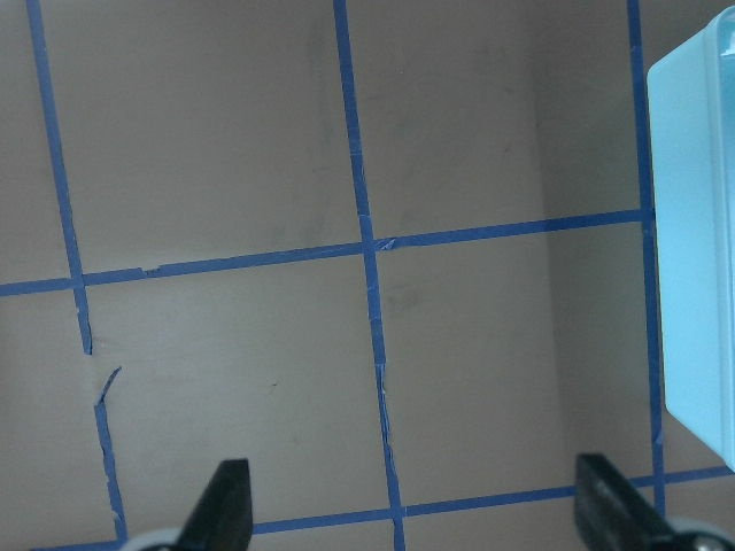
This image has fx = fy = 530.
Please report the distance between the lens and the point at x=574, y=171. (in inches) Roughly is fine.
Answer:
about 18 in
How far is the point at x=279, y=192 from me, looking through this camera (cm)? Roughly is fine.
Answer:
about 44 cm
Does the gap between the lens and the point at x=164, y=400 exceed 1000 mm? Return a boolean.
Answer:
false
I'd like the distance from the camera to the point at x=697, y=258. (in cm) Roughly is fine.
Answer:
about 40 cm
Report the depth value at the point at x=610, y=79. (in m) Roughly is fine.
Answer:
about 0.44 m
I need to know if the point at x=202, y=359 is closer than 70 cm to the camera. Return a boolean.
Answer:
true
